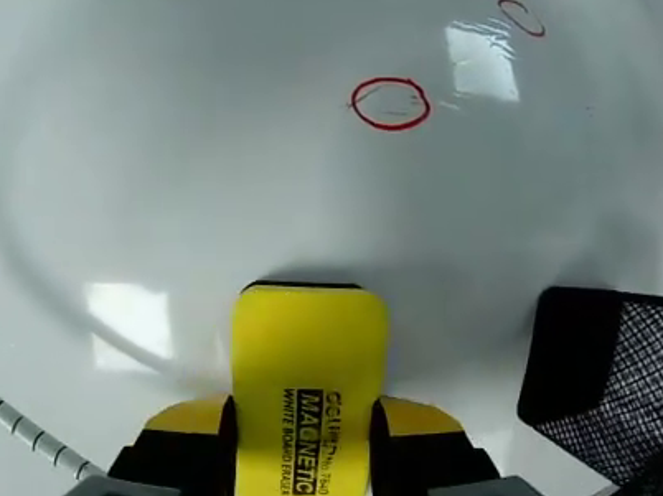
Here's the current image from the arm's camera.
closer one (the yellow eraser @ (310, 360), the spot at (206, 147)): yellow eraser @ (310, 360)
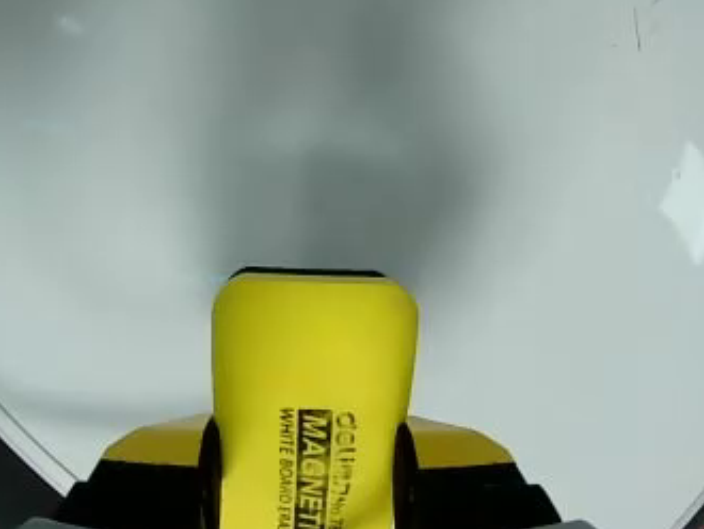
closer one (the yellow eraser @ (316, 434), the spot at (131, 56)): yellow eraser @ (316, 434)
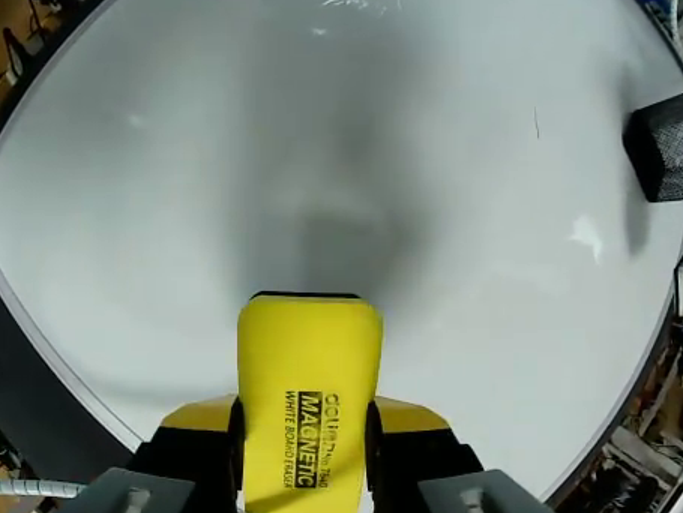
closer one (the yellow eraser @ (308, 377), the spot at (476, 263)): yellow eraser @ (308, 377)
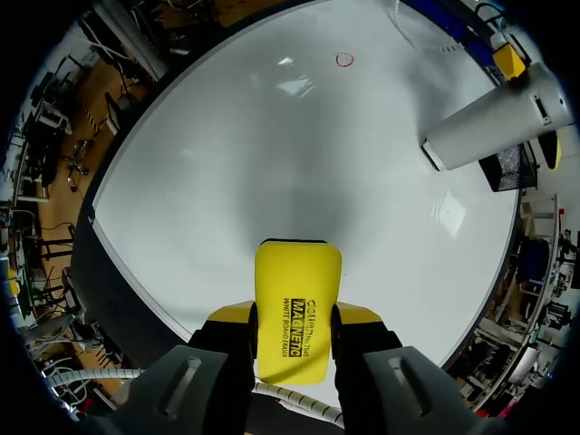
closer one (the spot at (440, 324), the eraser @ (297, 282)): eraser @ (297, 282)
